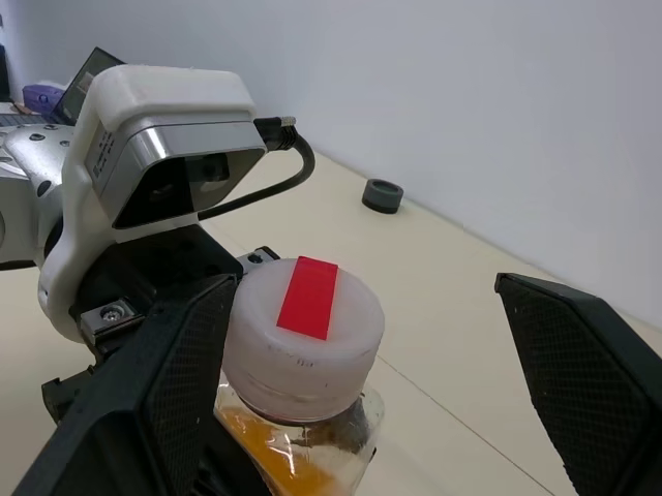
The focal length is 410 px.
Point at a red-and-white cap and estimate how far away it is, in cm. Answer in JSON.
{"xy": [303, 315], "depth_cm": 10.3}
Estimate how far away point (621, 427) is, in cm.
6.2
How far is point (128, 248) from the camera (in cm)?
14.0
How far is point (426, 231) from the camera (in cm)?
64.3
